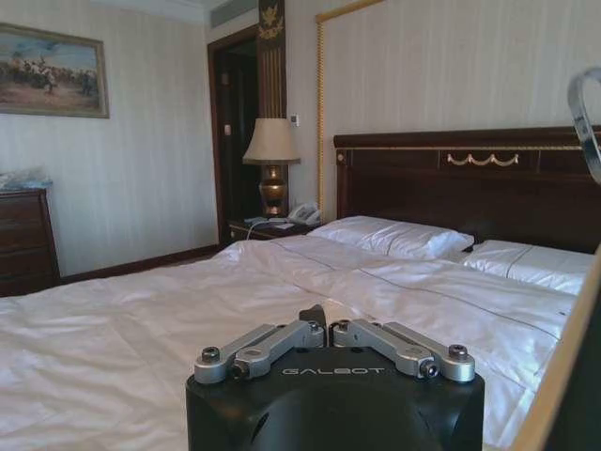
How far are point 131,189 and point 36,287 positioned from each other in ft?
3.771

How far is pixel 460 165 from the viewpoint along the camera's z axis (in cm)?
192.8

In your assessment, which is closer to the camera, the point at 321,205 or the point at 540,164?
the point at 540,164

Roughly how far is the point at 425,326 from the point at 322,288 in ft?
1.375

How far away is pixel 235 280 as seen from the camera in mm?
1505

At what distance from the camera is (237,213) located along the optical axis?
3.980 metres

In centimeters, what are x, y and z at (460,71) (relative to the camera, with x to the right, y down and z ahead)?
(82.1, -82.1, 190.5)

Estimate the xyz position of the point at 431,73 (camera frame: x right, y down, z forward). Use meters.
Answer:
(0.709, -0.858, 2.018)

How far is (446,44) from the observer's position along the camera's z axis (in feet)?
6.350

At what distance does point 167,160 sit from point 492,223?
287.7cm

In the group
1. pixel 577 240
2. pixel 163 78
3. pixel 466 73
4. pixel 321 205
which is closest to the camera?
pixel 577 240

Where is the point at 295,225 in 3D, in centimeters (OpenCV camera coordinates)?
(-4.6, -3.5, 250.8)

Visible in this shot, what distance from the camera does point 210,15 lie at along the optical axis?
3.471m

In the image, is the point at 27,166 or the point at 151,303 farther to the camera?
the point at 27,166

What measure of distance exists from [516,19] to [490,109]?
39.9 centimetres

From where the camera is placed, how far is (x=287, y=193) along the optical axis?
9.817ft

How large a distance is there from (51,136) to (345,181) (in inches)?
91.93

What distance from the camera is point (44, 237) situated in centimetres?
256.1

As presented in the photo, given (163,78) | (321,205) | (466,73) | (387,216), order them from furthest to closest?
1. (163,78)
2. (321,205)
3. (387,216)
4. (466,73)

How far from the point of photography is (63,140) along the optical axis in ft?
9.657

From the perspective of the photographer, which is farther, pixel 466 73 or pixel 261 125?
pixel 261 125

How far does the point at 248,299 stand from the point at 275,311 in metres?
0.149

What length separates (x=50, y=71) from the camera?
2813mm
